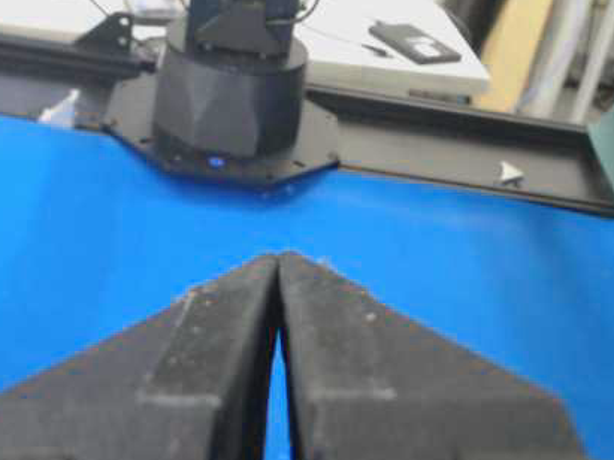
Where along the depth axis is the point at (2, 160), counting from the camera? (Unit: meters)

0.740 m.

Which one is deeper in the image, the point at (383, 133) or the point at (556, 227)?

The point at (383, 133).

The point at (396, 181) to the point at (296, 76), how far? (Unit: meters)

0.131 m.

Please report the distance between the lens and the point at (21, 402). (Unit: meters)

0.095 m.

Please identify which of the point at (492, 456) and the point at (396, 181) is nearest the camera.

The point at (492, 456).

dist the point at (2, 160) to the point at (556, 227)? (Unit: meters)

0.446 m.

